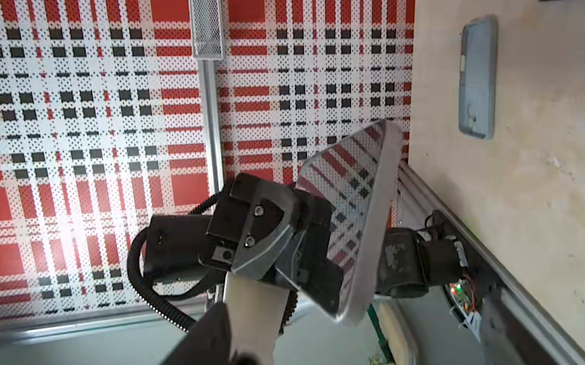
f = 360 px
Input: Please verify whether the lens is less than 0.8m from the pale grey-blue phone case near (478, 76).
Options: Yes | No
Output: Yes
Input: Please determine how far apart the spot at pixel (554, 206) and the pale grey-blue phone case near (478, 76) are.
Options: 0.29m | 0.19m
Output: 0.19m
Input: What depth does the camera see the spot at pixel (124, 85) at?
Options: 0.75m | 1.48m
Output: 0.75m
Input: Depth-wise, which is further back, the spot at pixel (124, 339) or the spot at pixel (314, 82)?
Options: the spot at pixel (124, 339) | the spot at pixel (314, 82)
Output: the spot at pixel (124, 339)
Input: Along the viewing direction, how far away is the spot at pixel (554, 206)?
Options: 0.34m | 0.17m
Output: 0.34m
